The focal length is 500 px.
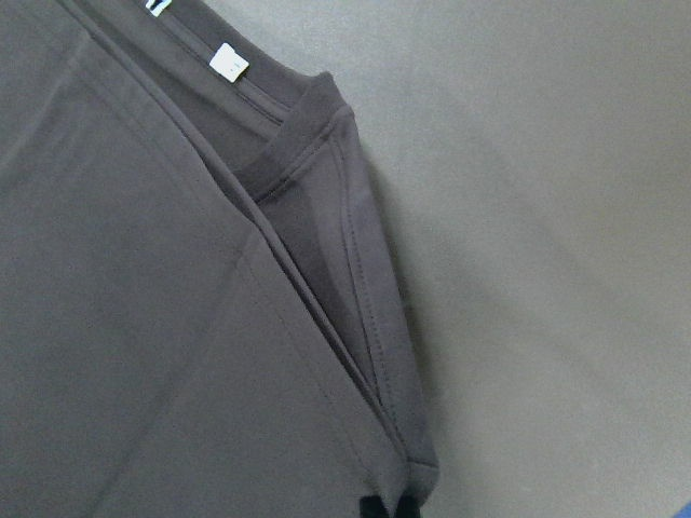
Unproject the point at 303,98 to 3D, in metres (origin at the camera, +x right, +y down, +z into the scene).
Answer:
(-0.020, -0.074, 0.233)

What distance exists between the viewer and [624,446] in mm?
208

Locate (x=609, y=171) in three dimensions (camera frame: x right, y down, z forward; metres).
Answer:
(0.112, -0.037, 0.213)

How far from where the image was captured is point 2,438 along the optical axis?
250mm

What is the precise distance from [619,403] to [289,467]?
0.140 meters

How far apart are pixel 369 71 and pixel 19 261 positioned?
201 millimetres

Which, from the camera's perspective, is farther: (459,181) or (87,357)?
(87,357)

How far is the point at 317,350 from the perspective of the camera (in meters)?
0.214

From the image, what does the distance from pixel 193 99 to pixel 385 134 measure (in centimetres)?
9.8

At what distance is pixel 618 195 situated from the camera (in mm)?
212

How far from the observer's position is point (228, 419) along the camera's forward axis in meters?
0.221

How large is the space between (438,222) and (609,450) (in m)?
0.120

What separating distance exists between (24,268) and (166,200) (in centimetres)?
8.6

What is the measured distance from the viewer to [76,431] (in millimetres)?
244

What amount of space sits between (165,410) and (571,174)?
8.30 inches

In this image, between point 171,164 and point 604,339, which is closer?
point 604,339

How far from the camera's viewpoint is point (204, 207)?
0.783 feet

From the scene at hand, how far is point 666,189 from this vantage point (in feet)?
0.686

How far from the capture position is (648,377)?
8.16 inches

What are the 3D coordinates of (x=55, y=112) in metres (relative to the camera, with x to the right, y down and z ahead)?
(-0.152, -0.076, 0.260)
